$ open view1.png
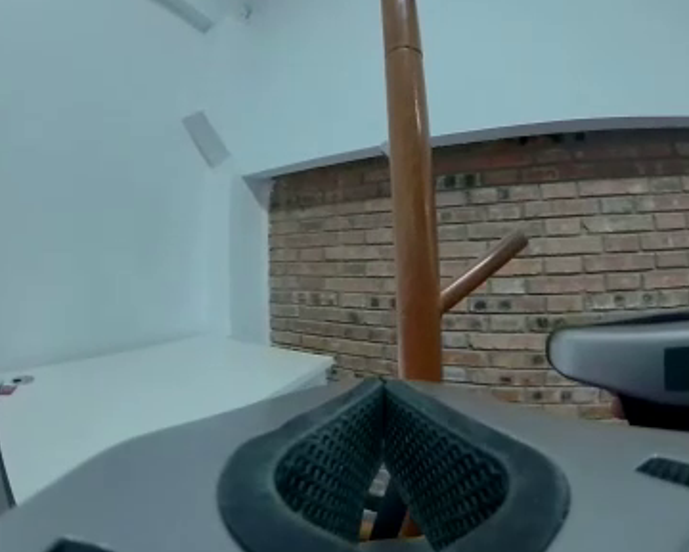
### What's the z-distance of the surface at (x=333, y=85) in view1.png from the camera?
Around 90.6 cm.

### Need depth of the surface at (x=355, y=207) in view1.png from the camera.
Around 105.7 cm.

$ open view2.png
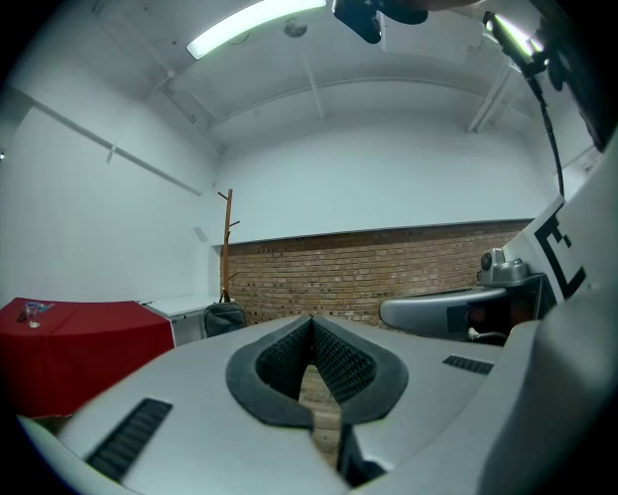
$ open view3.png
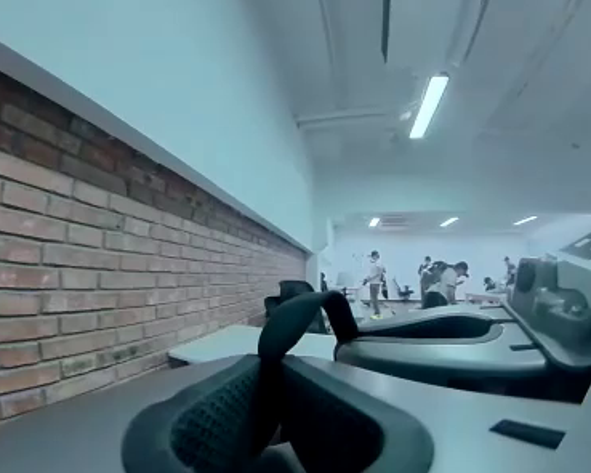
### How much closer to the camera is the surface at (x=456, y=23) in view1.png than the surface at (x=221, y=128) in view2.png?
101.8 cm.

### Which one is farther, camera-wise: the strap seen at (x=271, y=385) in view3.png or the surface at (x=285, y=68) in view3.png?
The surface at (x=285, y=68) in view3.png.

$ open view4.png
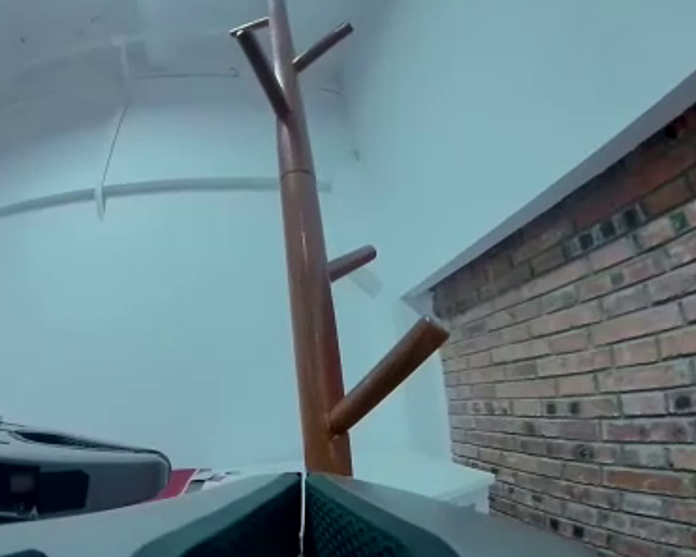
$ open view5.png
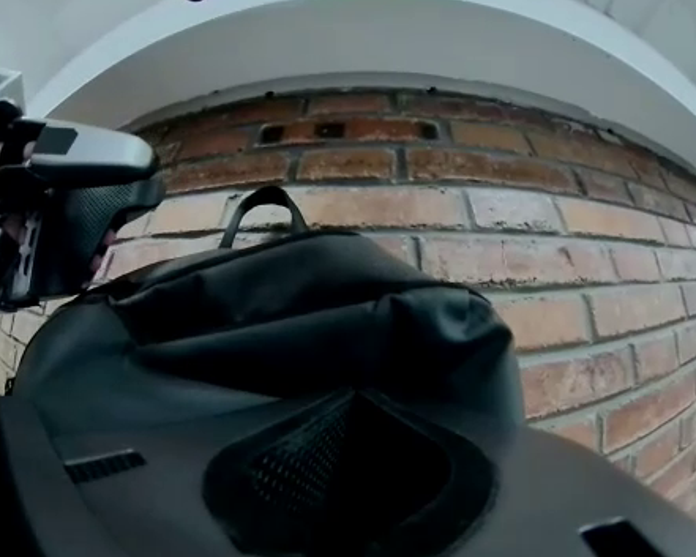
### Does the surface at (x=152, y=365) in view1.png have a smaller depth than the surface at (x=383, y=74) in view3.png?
Yep.

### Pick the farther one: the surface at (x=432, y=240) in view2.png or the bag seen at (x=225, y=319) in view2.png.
The surface at (x=432, y=240) in view2.png.

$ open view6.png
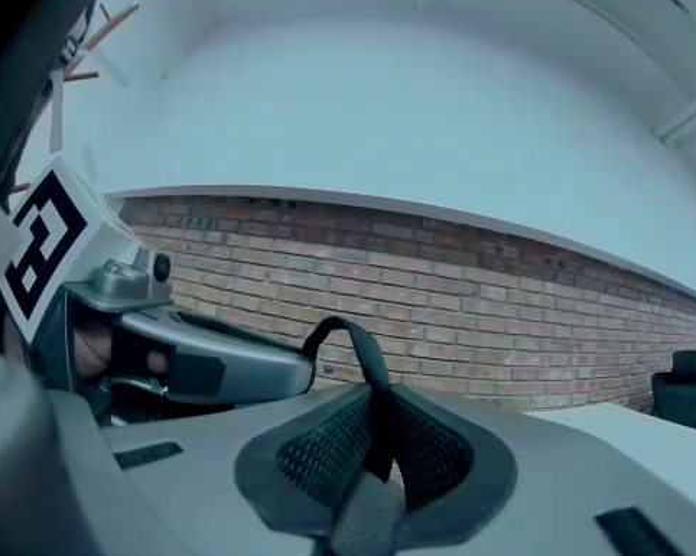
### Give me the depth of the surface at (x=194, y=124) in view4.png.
Around 147.6 cm.

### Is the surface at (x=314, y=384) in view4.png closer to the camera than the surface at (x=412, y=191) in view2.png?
Yep.

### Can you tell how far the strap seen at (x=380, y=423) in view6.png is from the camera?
Around 9.9 cm.

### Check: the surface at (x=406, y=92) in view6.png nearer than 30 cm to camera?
Nope.

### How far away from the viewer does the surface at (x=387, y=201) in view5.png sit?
Around 22.4 cm.

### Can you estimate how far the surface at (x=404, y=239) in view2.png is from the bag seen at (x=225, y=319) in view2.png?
Around 167.9 cm.

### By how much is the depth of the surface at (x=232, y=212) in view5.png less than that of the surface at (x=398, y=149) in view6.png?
42.8 cm.

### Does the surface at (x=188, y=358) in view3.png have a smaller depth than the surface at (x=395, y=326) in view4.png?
Yep.

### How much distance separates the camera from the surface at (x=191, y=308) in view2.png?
Around 106.3 cm.

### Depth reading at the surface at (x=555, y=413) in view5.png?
Around 14.8 cm.

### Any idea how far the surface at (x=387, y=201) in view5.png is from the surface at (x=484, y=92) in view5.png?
Around 25.0 cm.

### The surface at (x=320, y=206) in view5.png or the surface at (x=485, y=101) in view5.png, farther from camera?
The surface at (x=485, y=101) in view5.png.

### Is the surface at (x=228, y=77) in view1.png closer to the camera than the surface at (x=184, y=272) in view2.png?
Yep.

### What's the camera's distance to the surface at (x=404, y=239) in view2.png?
Around 138.0 cm.

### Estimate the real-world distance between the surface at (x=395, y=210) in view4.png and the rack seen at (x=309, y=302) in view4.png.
Around 118.0 cm.

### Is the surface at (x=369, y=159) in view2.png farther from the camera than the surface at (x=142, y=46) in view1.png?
Yep.

